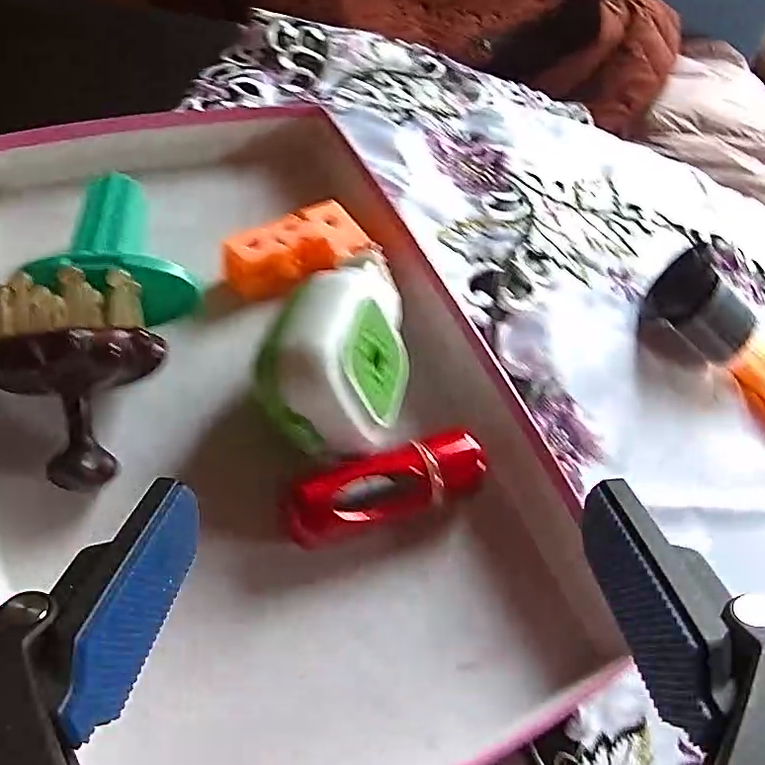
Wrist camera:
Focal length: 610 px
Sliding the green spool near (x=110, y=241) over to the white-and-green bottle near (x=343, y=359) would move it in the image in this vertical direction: down.
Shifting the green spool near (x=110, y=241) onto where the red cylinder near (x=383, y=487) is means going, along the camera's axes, 10 centimetres to the right, 8 centimetres down and 2 centimetres back.
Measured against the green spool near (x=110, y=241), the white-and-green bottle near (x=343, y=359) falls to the right in the image.
